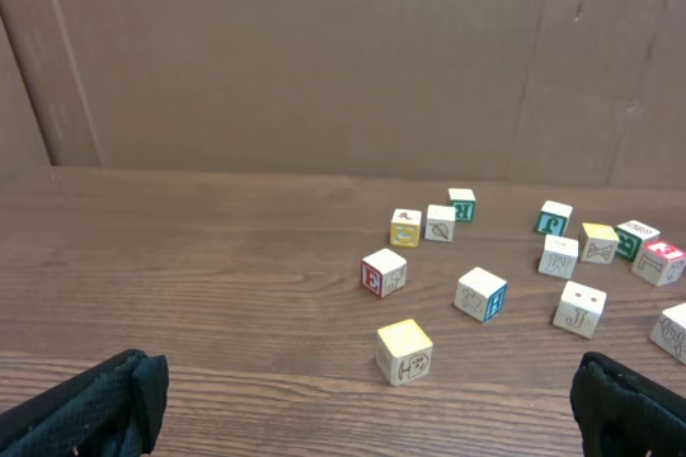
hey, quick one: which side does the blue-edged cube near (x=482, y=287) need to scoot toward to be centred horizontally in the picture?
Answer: left
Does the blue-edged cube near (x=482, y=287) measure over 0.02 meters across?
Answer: yes
